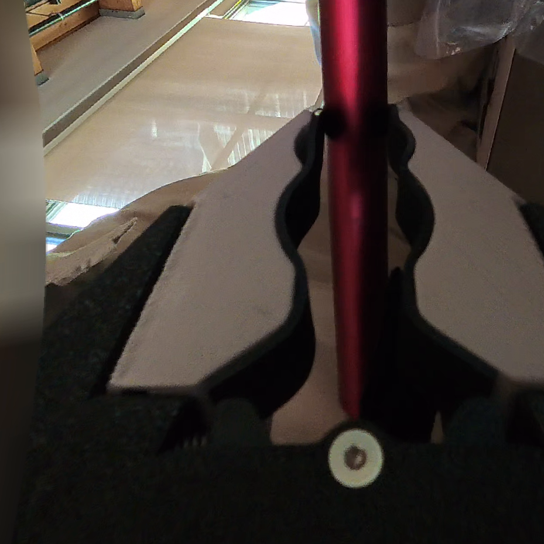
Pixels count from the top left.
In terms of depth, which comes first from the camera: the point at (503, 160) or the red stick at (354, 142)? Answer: It looks like the red stick at (354, 142) is nearer.
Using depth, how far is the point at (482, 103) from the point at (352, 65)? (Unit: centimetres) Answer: Around 28.2 cm.
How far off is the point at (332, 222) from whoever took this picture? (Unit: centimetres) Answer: Maybe 15.7 cm.
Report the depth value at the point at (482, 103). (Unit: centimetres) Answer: The camera is 34.5 cm from the point at (482, 103).
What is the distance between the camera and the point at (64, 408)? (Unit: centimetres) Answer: Maybe 7.2 cm.
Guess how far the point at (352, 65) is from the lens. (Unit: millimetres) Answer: I'd estimate 120 mm.
